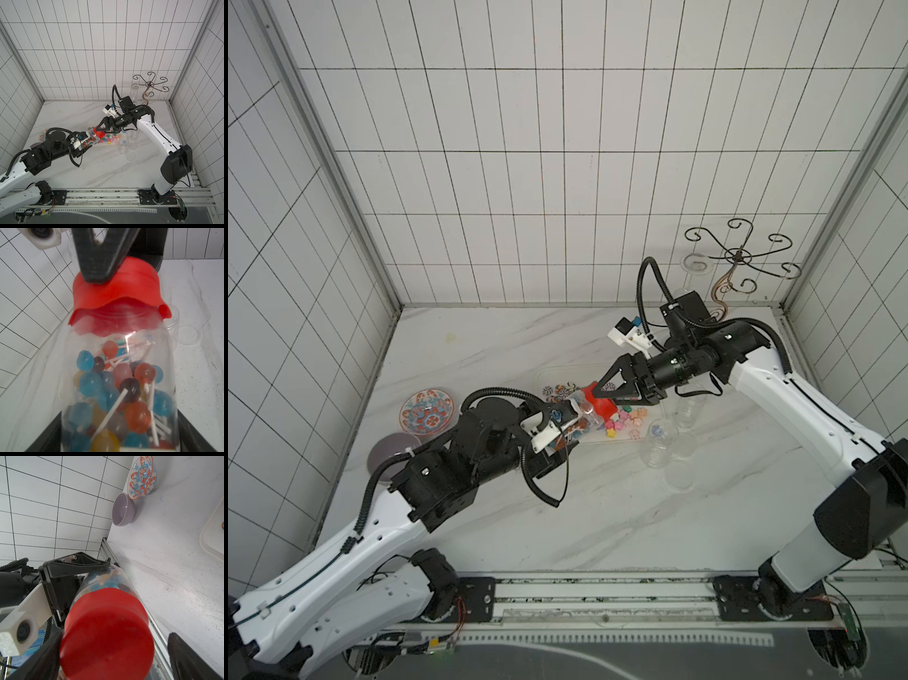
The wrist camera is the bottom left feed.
**Question:** Are the jaws nearer the red lid at [107, 631] or the tray at [205, 541]?
1: the red lid 2: the tray
**Answer:** 1: the red lid

